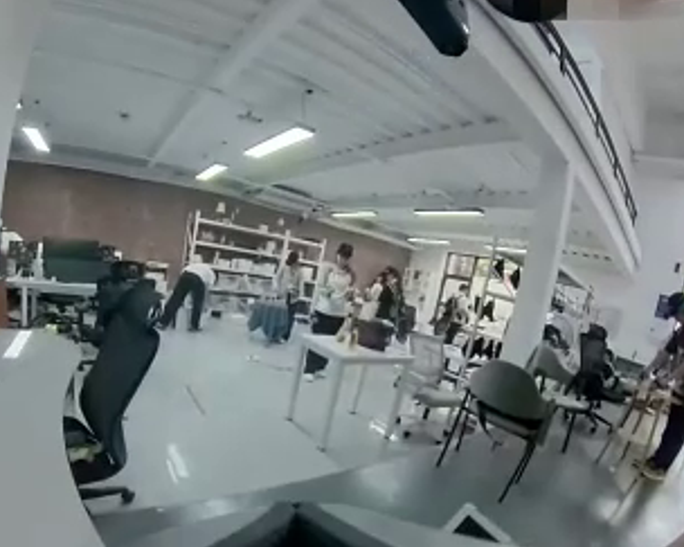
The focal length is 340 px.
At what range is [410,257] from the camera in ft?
18.49

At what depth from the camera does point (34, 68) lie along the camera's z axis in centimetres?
233.7

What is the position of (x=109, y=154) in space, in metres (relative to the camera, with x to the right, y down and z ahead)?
(-3.404, -1.959, 4.423)

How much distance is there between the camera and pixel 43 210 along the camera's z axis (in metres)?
3.99

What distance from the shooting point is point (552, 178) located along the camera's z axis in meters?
2.79

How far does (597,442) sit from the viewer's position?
2975 mm

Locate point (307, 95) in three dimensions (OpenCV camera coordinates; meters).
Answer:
(-0.284, -1.664, 3.086)

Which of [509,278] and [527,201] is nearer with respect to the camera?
[509,278]

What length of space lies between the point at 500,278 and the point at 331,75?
2.52m

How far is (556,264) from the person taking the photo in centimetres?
276.9

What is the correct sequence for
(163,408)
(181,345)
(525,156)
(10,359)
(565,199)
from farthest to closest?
(181,345), (525,156), (565,199), (163,408), (10,359)

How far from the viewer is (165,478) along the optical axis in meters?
1.52

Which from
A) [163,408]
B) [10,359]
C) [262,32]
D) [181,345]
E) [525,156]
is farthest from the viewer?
[181,345]

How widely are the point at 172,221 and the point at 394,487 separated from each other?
486.7 centimetres

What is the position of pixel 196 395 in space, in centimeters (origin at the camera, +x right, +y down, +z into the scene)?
(-128.8, 106.4, 270.7)

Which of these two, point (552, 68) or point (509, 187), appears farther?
point (509, 187)

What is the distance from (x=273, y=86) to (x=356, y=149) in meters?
1.41

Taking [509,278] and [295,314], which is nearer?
[509,278]

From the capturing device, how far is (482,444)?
2.48 metres

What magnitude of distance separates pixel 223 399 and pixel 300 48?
114.84 inches

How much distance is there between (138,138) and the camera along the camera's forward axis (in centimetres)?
439.3

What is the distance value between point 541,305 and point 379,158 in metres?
2.29

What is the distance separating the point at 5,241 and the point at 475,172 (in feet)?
17.73
